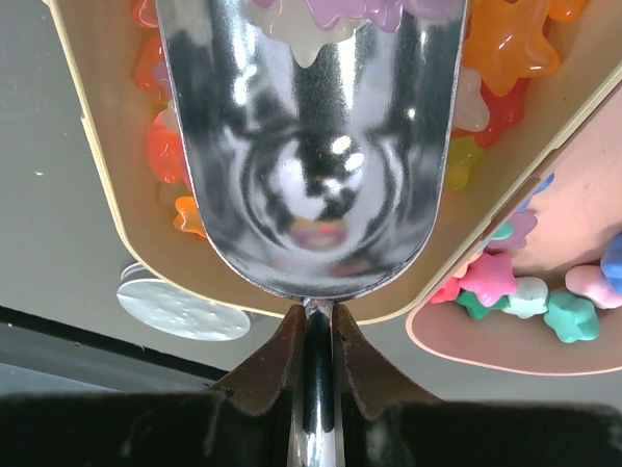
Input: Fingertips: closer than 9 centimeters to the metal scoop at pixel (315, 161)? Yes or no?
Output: yes
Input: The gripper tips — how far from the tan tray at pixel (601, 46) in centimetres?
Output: 10.9 centimeters
